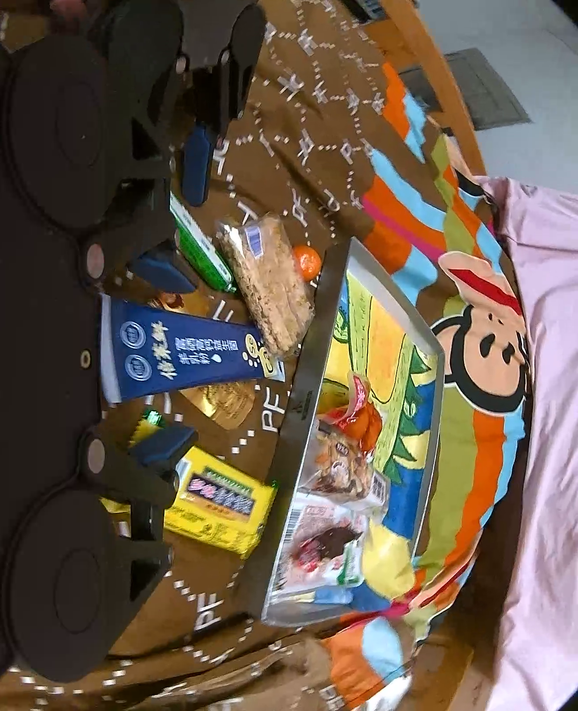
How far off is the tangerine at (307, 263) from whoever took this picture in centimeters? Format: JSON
{"result_cm": 27.2}
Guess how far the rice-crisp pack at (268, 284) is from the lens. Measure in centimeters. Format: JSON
{"result_cm": 22.2}
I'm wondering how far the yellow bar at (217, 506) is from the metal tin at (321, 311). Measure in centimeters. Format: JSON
{"result_cm": 18.2}
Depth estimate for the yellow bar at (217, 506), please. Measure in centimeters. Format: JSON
{"result_cm": 17.8}
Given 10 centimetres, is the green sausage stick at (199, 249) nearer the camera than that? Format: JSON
{"result": false}
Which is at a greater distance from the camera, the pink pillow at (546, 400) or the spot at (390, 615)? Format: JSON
{"result": "pink pillow at (546, 400)"}
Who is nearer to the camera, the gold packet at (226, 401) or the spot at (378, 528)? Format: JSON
{"result": "gold packet at (226, 401)"}
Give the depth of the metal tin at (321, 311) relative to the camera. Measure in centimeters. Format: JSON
{"result_cm": 28.4}
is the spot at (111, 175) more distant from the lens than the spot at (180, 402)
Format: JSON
{"result": false}
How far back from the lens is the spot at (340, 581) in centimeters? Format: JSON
{"result_cm": 26.6}
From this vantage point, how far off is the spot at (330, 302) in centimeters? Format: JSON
{"result_cm": 28.2}
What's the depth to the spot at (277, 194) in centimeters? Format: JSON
{"result_cm": 25.1}
